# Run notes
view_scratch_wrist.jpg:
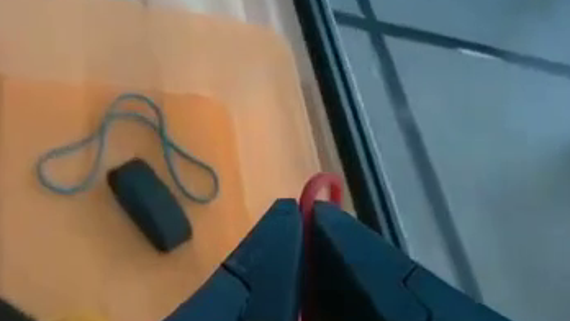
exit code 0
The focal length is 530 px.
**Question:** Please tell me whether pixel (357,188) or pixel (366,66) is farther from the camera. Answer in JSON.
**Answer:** {"answer": "pixel (366,66)"}

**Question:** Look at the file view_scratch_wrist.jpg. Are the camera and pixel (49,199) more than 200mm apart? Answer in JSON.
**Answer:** {"answer": true}

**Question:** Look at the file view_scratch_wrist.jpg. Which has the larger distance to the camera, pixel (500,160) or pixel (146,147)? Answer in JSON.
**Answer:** {"answer": "pixel (500,160)"}

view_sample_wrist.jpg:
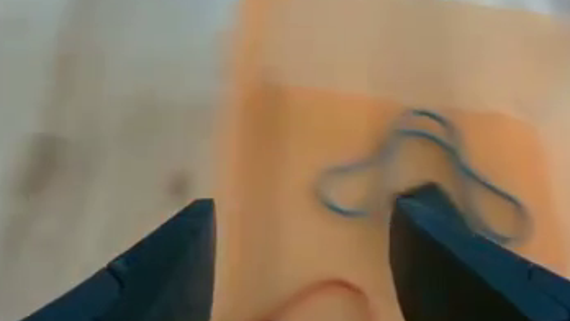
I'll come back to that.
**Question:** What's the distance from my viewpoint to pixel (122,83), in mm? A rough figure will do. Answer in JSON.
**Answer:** {"answer_mm": 276}

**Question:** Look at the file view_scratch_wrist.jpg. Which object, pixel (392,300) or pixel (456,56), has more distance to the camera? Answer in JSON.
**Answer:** {"answer": "pixel (456,56)"}

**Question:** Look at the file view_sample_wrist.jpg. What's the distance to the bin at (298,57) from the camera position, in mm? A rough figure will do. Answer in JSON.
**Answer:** {"answer_mm": 273}

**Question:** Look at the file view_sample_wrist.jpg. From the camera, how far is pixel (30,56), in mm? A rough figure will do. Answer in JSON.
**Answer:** {"answer_mm": 274}

